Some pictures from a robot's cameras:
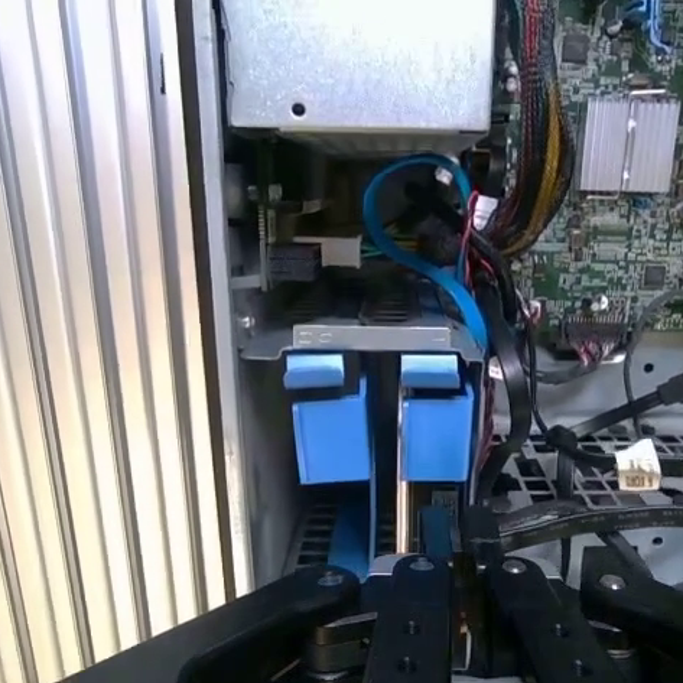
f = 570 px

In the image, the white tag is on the right.
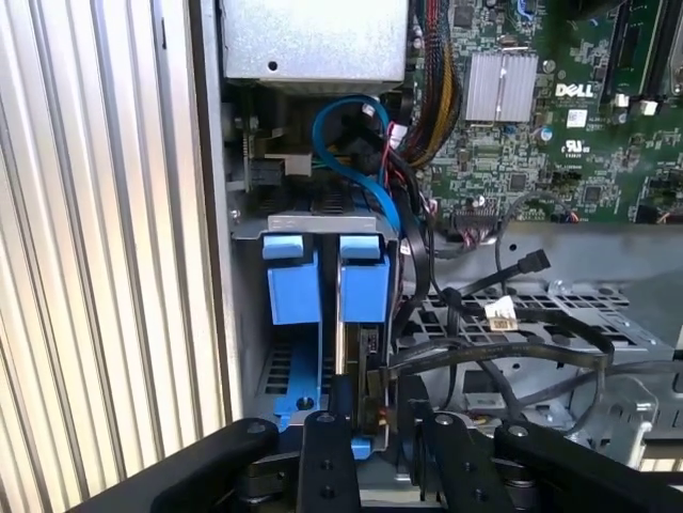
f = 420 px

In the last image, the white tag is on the right.
